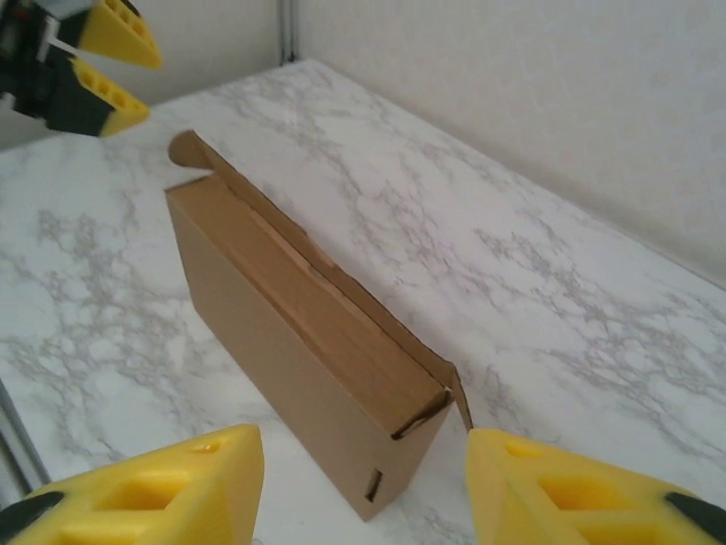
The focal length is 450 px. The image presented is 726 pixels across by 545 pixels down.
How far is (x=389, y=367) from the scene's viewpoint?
277mm

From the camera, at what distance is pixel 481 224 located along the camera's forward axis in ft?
2.048

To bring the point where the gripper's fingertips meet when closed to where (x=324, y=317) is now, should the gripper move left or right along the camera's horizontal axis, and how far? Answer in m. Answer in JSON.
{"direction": "left", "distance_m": 0.026}

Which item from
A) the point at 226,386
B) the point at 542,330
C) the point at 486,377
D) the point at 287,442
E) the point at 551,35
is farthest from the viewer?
the point at 551,35

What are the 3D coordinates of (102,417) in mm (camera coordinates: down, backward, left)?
(128, -402, 236)

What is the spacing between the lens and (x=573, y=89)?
0.607 metres

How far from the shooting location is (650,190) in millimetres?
605

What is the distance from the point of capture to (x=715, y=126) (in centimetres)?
51.8

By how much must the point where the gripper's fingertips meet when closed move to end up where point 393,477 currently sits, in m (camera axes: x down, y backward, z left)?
(0.104, -0.217, -0.021)

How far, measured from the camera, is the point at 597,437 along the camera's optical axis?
429 millimetres

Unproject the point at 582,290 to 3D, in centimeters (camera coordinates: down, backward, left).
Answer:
(1.7, -55.7, -27.6)

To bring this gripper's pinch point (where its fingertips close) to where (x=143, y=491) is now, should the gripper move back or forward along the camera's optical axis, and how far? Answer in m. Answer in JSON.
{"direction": "back", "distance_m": 0.022}

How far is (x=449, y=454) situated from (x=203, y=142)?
0.343 meters

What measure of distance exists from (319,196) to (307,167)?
0.073m

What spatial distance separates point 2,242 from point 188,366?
11.89 inches

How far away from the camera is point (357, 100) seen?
2.728 feet

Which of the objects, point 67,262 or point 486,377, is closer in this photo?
point 486,377

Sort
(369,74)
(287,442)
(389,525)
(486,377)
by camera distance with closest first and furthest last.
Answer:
1. (389,525)
2. (287,442)
3. (486,377)
4. (369,74)

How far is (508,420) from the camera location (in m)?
0.434

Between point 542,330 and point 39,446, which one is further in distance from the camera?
point 542,330

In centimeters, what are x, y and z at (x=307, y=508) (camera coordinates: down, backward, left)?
(19.2, -36.7, 4.5)

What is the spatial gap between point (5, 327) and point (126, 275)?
0.124 metres

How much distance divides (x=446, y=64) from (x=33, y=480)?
75.0 centimetres

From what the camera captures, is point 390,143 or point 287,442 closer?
point 287,442

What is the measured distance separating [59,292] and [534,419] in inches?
20.53

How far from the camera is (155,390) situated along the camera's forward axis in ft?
1.390

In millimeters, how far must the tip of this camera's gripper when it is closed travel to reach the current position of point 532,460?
34
